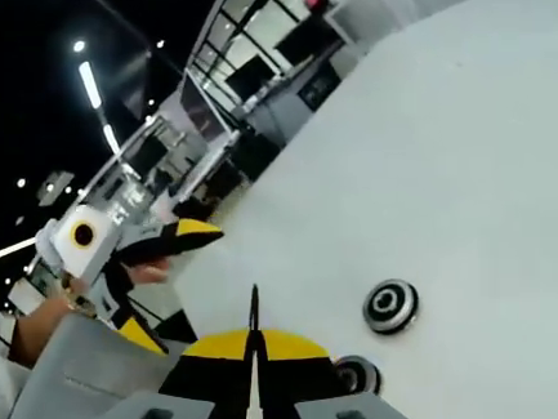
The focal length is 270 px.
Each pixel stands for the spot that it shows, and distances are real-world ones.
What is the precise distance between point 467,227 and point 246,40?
4.475m

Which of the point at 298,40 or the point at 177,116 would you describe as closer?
the point at 298,40

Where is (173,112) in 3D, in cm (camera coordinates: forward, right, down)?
(498.5, -212.4, -195.8)

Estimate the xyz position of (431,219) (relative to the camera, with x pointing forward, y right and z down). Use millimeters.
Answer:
(226, 142, 11)

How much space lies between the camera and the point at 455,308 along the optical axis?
0.504ft

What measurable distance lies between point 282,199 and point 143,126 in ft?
17.744

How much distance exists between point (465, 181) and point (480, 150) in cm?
4.6

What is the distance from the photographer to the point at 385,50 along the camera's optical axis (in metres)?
0.762

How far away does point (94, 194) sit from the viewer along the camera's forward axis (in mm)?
4651

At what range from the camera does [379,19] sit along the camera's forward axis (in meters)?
1.363

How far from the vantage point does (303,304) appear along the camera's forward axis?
26.9 centimetres

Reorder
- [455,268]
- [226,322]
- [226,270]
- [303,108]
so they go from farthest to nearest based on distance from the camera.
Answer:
[303,108], [226,270], [226,322], [455,268]

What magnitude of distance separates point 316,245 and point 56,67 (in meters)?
3.433

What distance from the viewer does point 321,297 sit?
26.1 cm

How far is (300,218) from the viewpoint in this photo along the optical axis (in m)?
0.403

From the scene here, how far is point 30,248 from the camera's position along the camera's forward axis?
3.534m

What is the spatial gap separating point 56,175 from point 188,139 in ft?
8.001

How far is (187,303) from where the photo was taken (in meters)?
0.456

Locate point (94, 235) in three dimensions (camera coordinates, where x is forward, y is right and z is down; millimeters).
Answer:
(232, -187, 29)

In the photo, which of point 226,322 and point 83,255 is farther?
point 226,322

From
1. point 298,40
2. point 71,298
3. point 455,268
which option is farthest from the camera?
point 298,40

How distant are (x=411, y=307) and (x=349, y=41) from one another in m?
1.893

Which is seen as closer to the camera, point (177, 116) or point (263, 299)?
point (263, 299)
